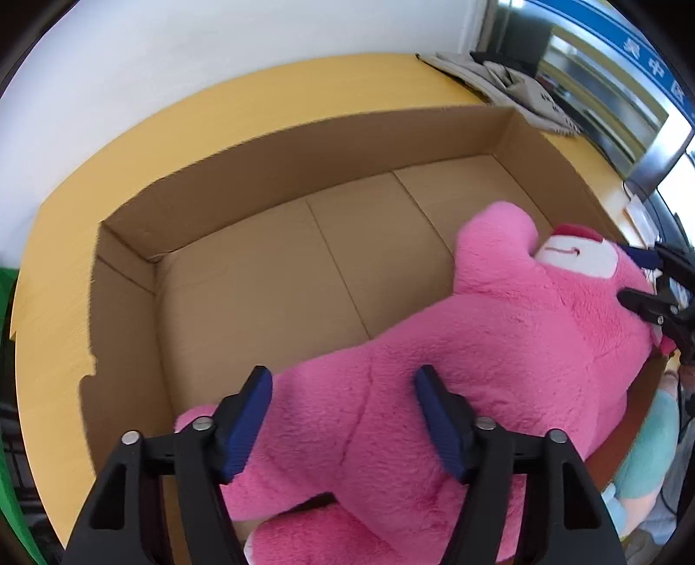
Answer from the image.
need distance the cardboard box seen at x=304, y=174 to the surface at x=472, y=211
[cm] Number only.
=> 17.0
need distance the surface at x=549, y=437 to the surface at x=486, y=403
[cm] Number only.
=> 3.7
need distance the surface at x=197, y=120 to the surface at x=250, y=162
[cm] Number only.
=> 31.9
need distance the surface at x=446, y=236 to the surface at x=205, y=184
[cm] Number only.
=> 21.0
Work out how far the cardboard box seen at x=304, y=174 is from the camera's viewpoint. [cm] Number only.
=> 21.0
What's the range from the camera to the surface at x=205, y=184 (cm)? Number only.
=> 17.2
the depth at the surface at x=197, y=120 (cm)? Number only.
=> 33.4
